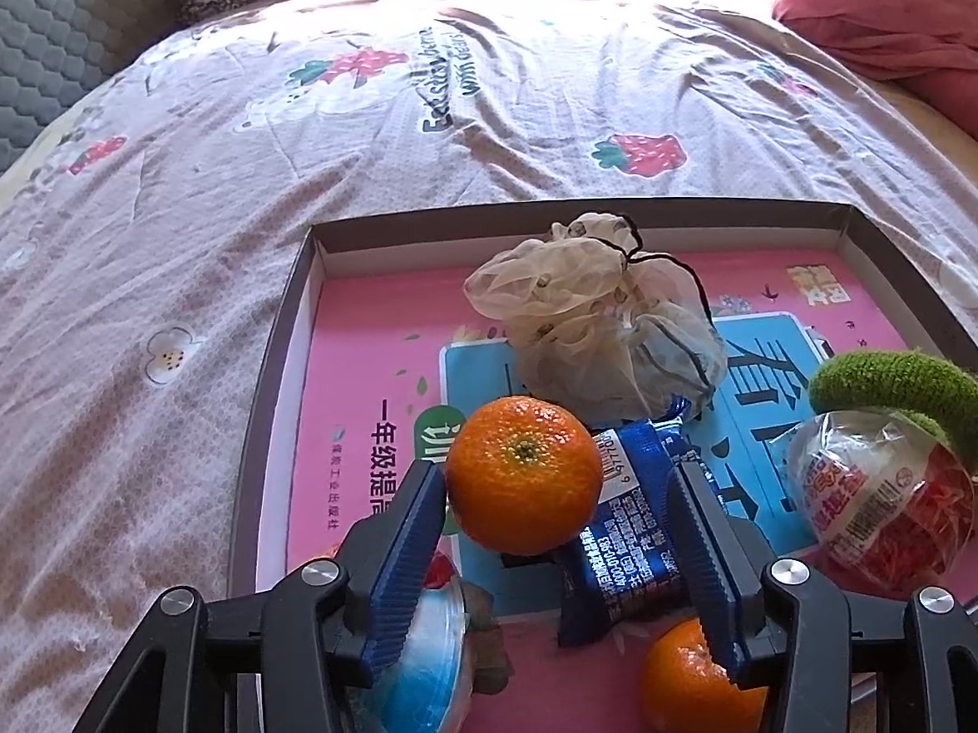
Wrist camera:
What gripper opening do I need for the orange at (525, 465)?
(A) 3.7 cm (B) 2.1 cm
A
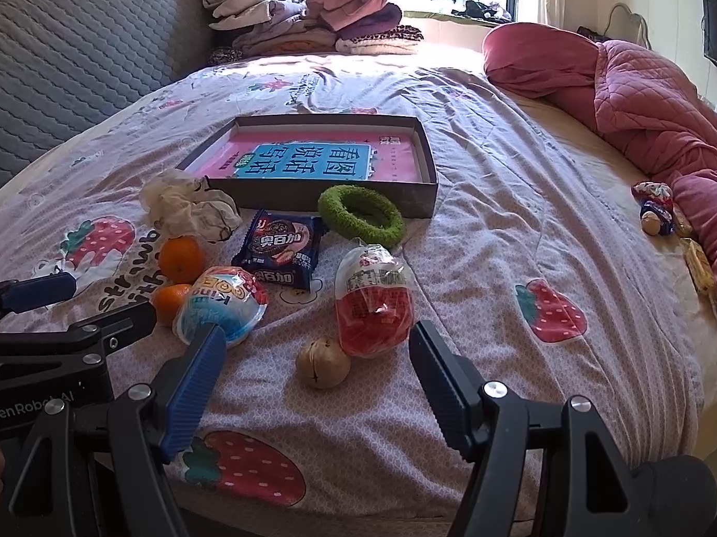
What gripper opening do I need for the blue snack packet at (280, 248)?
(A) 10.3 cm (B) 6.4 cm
B
